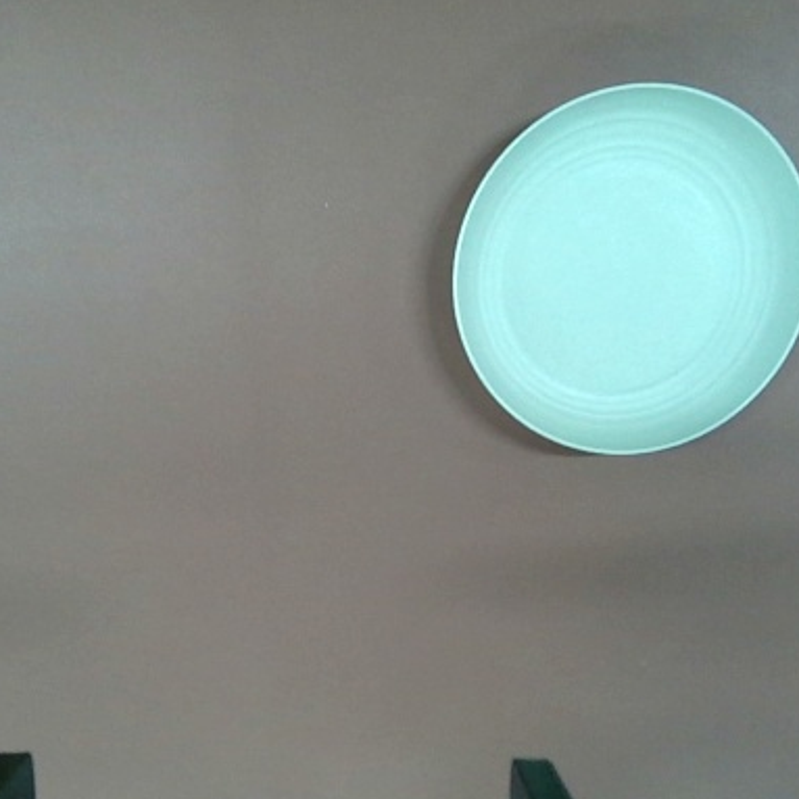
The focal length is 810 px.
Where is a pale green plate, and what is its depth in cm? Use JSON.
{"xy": [635, 259], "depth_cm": 51.0}
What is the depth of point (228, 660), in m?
0.593
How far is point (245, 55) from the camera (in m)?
0.498
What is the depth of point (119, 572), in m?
0.579
